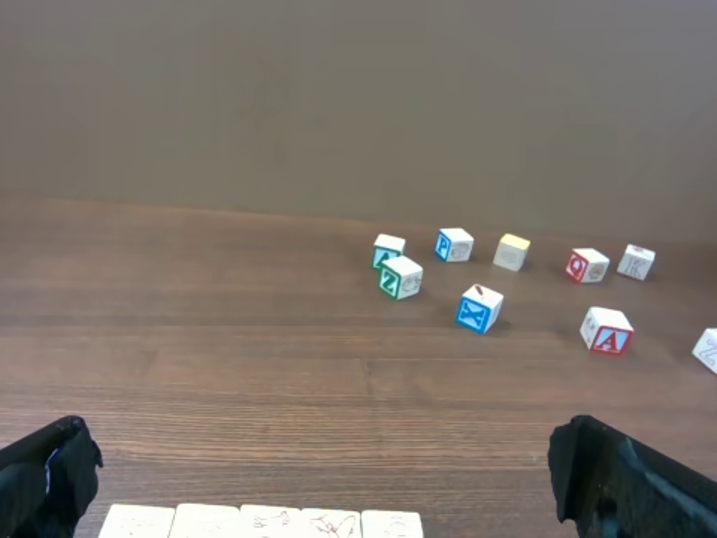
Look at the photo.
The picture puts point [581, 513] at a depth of 9.3 centimeters.
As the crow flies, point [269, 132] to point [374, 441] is 38.5 centimeters.
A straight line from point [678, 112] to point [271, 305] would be 55.0 centimeters long.
